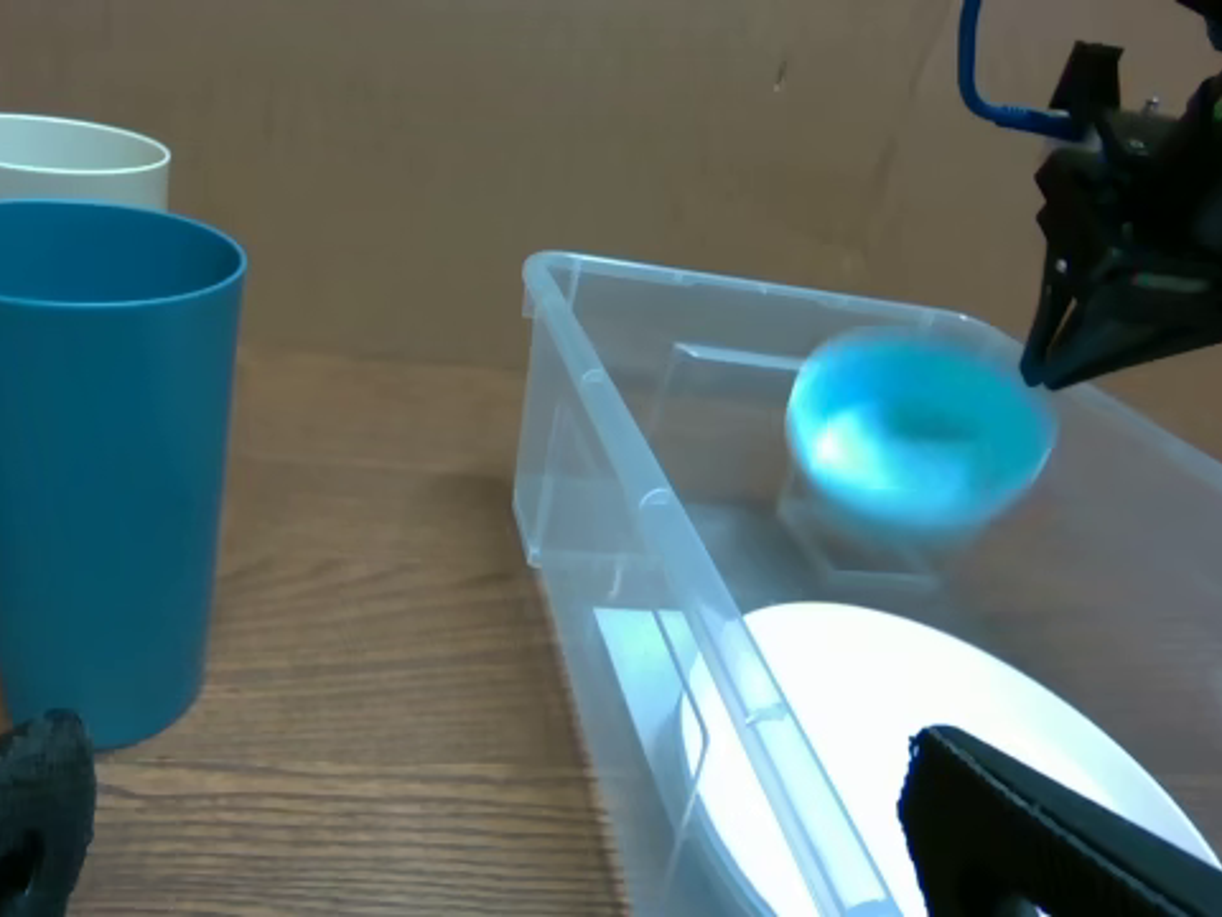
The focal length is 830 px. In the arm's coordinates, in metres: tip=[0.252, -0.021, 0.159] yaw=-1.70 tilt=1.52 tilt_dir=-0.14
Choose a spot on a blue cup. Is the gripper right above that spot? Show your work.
Blue cup: at (103, 396)
Spot straight below the gripper: below the image
Gap right in the image ≈ -0.097 m
Gap up in the image ≈ 0.126 m
Image right, in the arm's axes = (cos(yaw), sin(yaw)) = (cos(-1.70), sin(-1.70)) = (-0.129, -0.992)
Image up, in the arm's axes = (-sin(yaw), cos(yaw)) = (0.992, -0.129)
Move = gap right · image right + gap up · image up = -0.097 · (-0.129, -0.992) + 0.126 · (0.992, -0.129) = (0.138, 0.080) m
Goal = tip + move = (0.252, -0.021) + (0.138, 0.080) = (0.390, 0.059) m
Distance to move = √(0.138² + 0.080²) = 0.160 m
Lined up (within 0.02 m)? 0.160 ≥ 0.02, so no
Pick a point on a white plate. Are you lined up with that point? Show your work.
White plate: at (884, 678)
Spot straight below the gripper: below the image
Gap right in the image ≈ 0.191 m
Gap up in the image ≈ 0.192 m
Image right, in the arm's axes = (cos(yaw), sin(yaw)) = (cos(-1.70), sin(-1.70)) = (-0.129, -0.992)
Image up, in the arm's axes = (-sin(yaw), cos(yaw)) = (0.992, -0.129)
Move = gap right · image right + gap up · image up = 0.191 · (-0.129, -0.992) + 0.192 · (0.992, -0.129) = (0.166, -0.214) m
Goal = tip + move = (0.252, -0.021) + (0.166, -0.214) = (0.418, -0.235) m
Distance to move = √(0.166² + (-0.214)²) = 0.271 m
Lined up (within 0.02 m)? 0.271 ≥ 0.02, so no
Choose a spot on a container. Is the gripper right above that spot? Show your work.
Container: at (1131, 587)
Spot straight below the gripper: below the image
Gap right in the image ≈ 0.319 m
Gap up in the image ≈ 0.239 m
Image right, in the arm's axes = (cos(yaw), sin(yaw)) = (cos(-1.70), sin(-1.70)) = (-0.129, -0.992)
Image up, in the arm's axes = (-sin(yaw), cos(yaw)) = (0.992, -0.129)
Move = gap right · image right + gap up · image up = 0.319 · (-0.129, -0.992) + 0.239 · (0.992, -0.129) = (0.196, -0.347) m
Goal = tip + move = (0.252, -0.021) + (0.196, -0.347) = (0.448, -0.368) m
Distance to move = √(0.196² + (-0.347)²) = 0.399 m
Lined up (within 0.02 m)? 0.399 ≥ 0.02, so no
